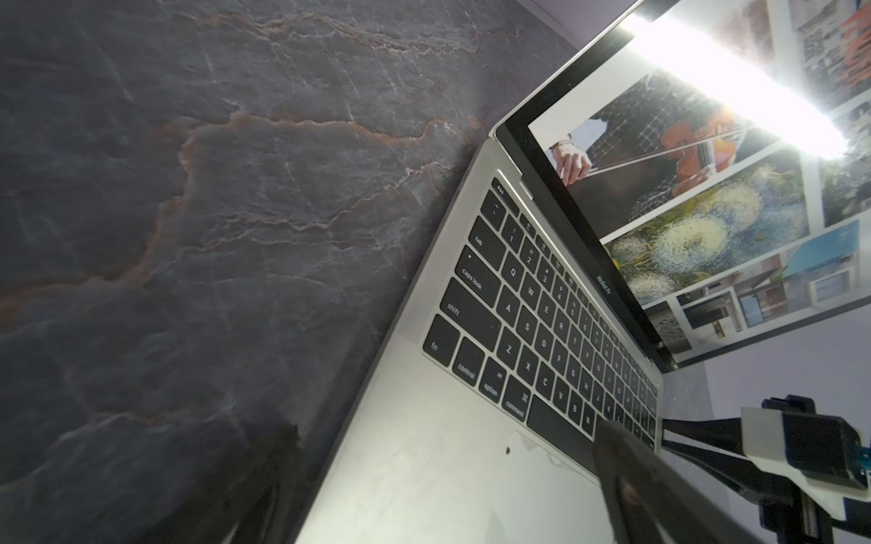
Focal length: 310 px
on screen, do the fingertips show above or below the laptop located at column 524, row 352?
The fingertips appear below the laptop located at column 524, row 352 in the camera image.

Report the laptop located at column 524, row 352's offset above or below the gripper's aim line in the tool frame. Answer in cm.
Go 2.9 cm down.

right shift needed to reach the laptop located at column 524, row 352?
yes

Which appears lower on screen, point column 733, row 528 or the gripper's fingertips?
Point column 733, row 528 is lower in the frame.

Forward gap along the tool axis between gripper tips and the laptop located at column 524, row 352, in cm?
Something like 7.1 cm.

